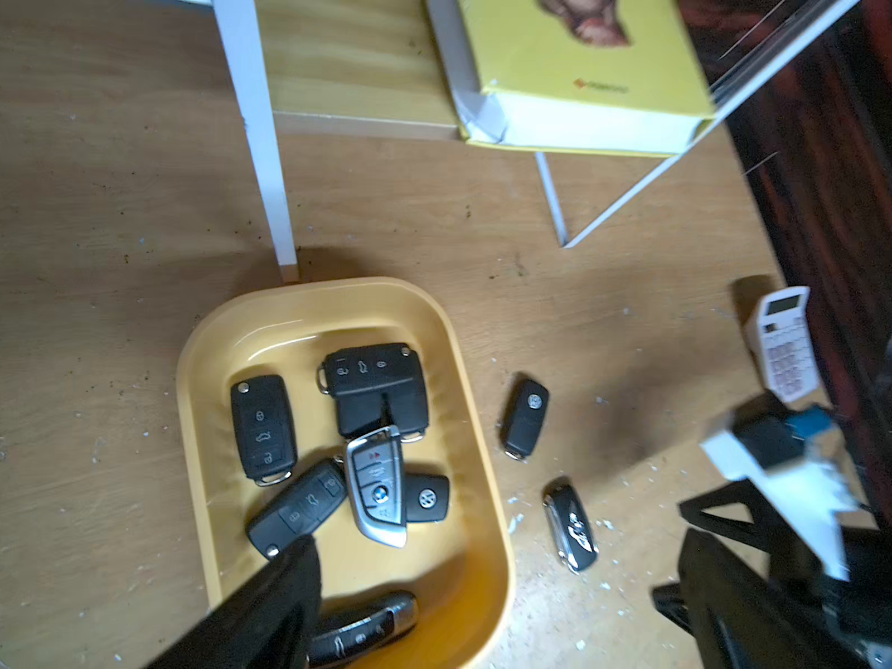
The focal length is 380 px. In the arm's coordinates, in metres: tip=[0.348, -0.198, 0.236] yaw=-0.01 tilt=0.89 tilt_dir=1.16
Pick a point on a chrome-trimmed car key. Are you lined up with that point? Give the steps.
Chrome-trimmed car key: at (373, 454)
Where the gripper would land if lowered vertically: (374, 502)
Error right in the picture ≈ -0.004 m
Error up in the picture ≈ 0.030 m
Picture right, in the arm's axes = (cos(yaw), sin(yaw)) = (cos(-0.01), sin(-0.01)) = (1.000, -0.010)
Picture up, in the arm's axes = (-sin(yaw), cos(yaw)) = (0.010, 1.000)
Move = error right × picture right + error up × picture up = -0.004 × (1.000, -0.010) + 0.030 × (0.010, 1.000) = (-0.004, 0.030) m
New position = tip + move = (0.348, -0.198) + (-0.004, 0.030) = (0.344, -0.168) m
Distance to move = √((-0.004)² + 0.030²) = 0.030 m
Lined up (within 0.02 m)? 0.030 ≥ 0.02, so no
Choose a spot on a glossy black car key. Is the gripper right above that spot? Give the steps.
Glossy black car key: at (522, 428)
Where the gripper would land if lowered vertically: (374, 502)
Error right in the picture ≈ 0.126 m
Error up in the picture ≈ 0.054 m
Picture right, in the arm's axes = (cos(yaw), sin(yaw)) = (cos(-0.01), sin(-0.01)) = (1.000, -0.010)
Picture up, in the arm's axes = (-sin(yaw), cos(yaw)) = (0.010, 1.000)
Move = error right × picture right + error up × picture up = 0.126 × (1.000, -0.010) + 0.054 × (0.010, 1.000) = (0.127, 0.053) m
New position = tip + move = (0.348, -0.198) + (0.127, 0.053) = (0.475, -0.145) m
Distance to move = √(0.127² + 0.053²) = 0.138 m
Lined up (within 0.02 m)? 0.138 ≥ 0.02, so no
